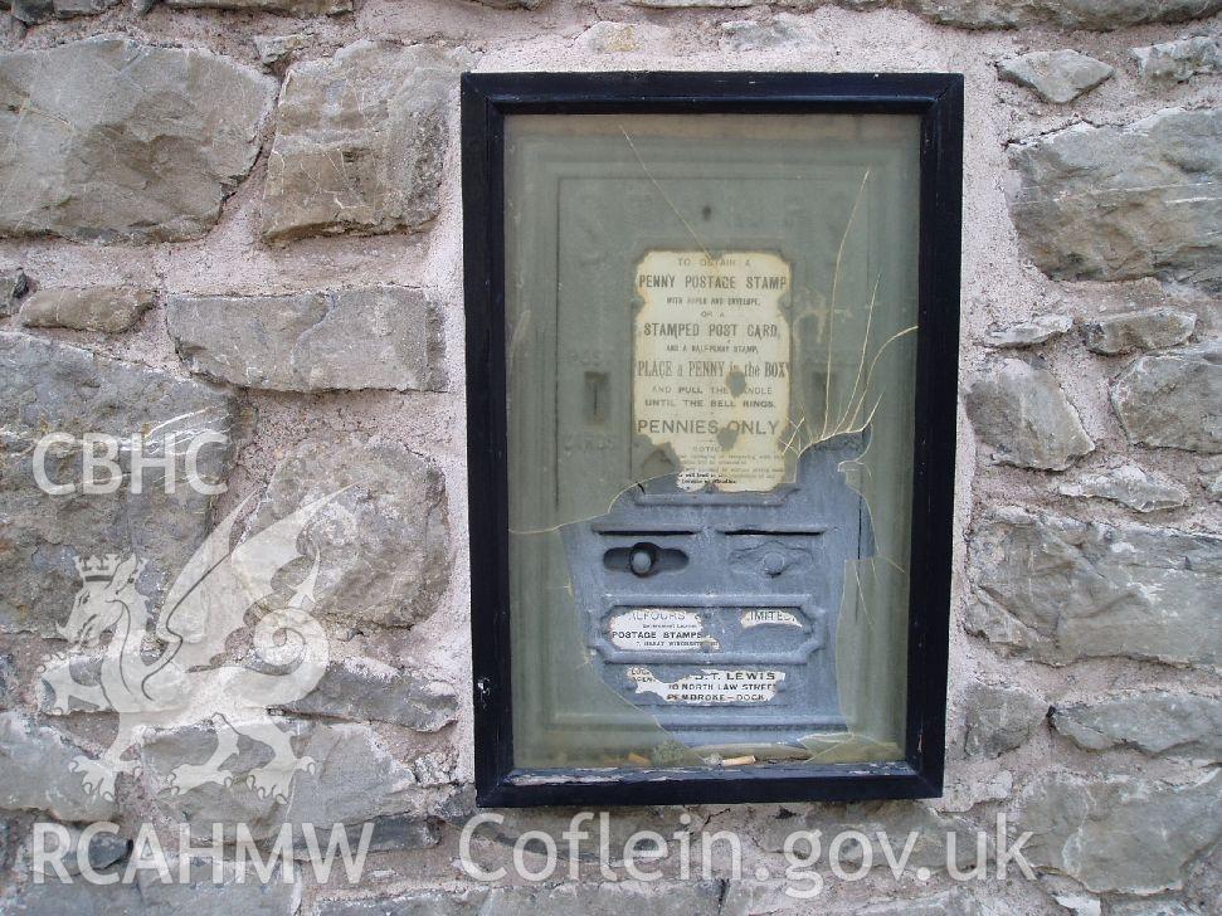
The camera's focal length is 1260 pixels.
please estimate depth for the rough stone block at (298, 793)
Approximately 108 centimetres
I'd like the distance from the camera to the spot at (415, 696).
Approximately 107 centimetres
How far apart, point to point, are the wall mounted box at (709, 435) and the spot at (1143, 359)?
Approximately 37 centimetres
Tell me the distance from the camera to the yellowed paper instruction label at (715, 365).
Approximately 104 centimetres
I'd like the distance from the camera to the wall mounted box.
Approximately 104 centimetres
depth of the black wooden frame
Approximately 103 centimetres
